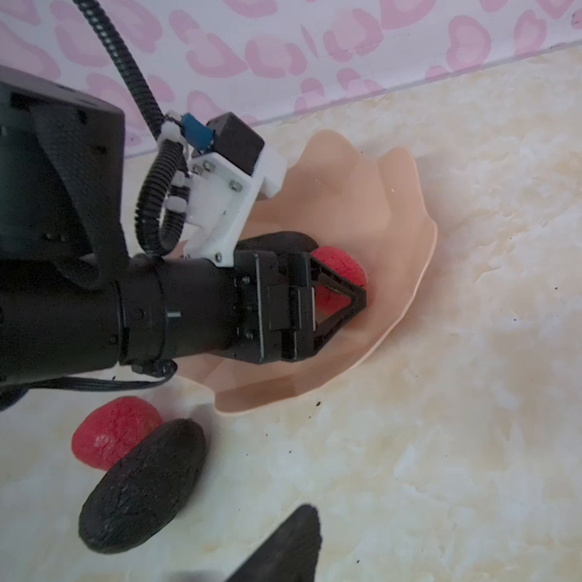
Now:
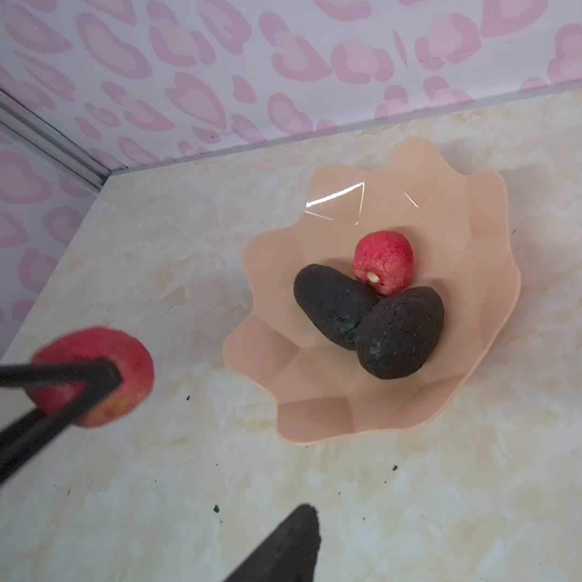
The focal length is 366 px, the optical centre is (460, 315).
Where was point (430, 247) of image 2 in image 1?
[344, 211]
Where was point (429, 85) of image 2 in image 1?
[342, 77]
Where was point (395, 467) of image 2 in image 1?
[318, 403]
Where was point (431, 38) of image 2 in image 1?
[337, 32]
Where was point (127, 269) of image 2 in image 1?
hidden
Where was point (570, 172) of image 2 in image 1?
[466, 140]
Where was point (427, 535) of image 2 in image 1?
[348, 453]
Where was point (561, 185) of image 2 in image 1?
[459, 151]
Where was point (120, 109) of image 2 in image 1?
hidden
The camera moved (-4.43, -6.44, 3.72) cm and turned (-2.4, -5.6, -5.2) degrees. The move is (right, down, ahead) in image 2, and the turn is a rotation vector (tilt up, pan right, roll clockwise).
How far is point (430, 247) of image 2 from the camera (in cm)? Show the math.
Same point in image 1: (344, 211)
Lens distortion: small, but non-square pixels can throw off triangulation
Estimated depth ≈ 34.3 cm
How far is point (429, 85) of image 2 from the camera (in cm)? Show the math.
Same point in image 1: (342, 77)
Lens distortion: small, but non-square pixels can throw off triangulation
Estimated depth ≈ 45.0 cm
